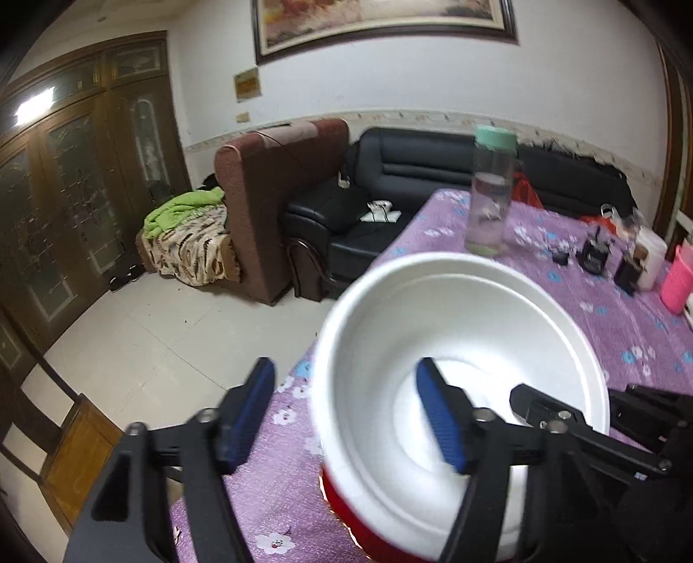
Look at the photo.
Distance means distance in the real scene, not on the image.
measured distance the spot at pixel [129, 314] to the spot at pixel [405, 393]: 224cm
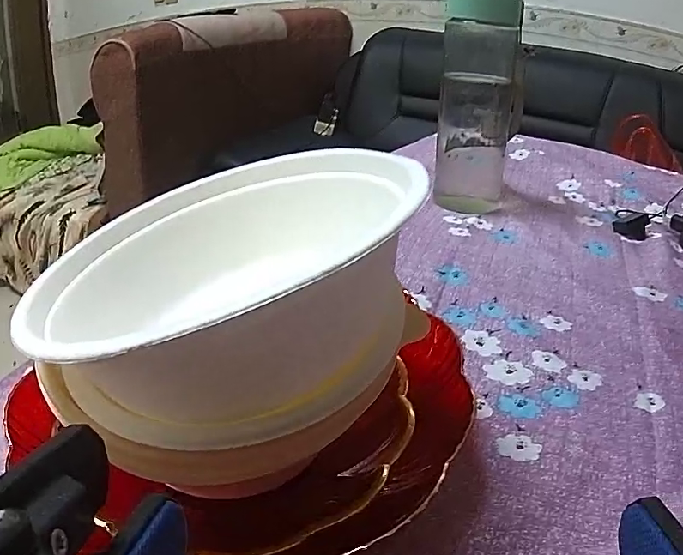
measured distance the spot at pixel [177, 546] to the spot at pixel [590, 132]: 154cm
